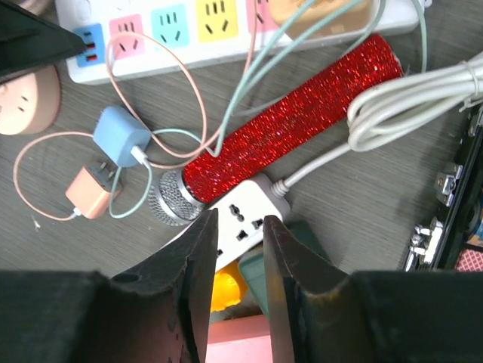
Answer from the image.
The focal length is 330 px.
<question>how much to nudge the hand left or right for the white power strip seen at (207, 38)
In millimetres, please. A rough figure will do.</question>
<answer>Left: 28 mm</answer>
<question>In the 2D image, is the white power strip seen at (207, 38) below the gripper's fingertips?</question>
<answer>No</answer>
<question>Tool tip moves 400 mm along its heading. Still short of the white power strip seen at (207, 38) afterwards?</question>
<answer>No</answer>
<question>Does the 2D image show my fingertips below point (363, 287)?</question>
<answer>No</answer>
